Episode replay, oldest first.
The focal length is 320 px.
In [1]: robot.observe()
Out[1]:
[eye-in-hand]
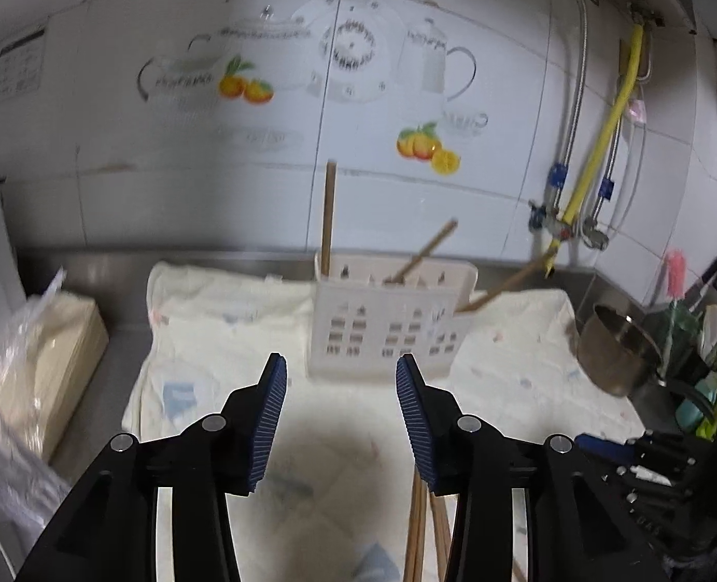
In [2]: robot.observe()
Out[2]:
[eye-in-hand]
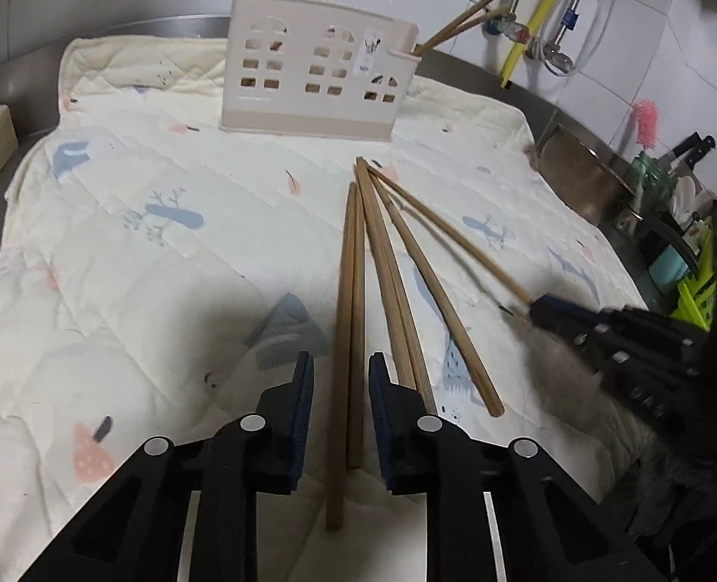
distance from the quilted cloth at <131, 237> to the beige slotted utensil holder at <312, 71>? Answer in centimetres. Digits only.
21.2
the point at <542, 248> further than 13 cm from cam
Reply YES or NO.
YES
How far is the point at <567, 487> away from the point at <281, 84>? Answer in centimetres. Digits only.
32.7
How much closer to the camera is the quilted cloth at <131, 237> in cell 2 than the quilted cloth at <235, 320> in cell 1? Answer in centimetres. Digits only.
23.4
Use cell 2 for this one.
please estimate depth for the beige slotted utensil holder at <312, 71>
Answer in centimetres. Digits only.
24.1
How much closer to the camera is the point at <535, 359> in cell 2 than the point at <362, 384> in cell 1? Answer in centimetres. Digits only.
18.8
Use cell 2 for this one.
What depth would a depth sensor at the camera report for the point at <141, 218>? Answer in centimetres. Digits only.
17.2
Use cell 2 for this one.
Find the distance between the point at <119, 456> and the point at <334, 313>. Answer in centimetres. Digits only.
13.2
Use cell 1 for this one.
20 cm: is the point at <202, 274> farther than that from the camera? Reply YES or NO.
YES
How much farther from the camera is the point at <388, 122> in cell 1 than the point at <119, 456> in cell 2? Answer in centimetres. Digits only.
26.6
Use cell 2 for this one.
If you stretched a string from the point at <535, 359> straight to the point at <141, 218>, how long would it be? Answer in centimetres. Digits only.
28.1
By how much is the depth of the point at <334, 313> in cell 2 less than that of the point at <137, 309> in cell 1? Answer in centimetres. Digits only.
19.7
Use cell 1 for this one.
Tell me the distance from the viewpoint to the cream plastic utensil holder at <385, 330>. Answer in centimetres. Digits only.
33.9
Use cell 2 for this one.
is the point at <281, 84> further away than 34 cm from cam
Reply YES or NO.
NO
